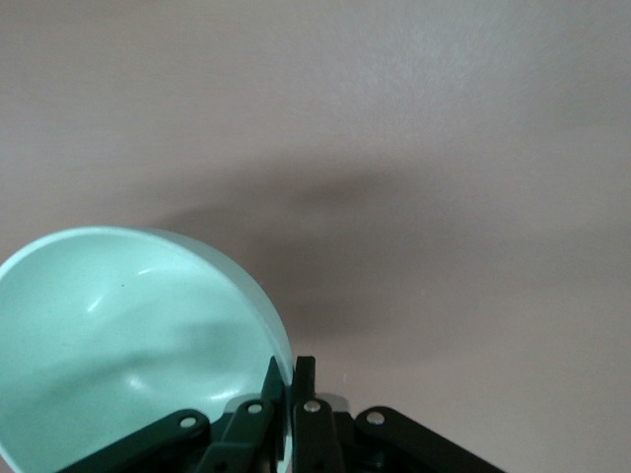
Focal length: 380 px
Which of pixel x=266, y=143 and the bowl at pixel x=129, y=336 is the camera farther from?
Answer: pixel x=266, y=143
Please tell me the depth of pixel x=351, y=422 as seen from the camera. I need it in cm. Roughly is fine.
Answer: 12
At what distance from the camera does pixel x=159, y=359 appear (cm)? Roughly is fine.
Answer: 18
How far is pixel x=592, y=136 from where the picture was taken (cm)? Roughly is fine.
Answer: 21
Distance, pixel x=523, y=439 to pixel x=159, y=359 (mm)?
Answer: 261
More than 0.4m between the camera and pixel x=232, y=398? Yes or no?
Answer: no
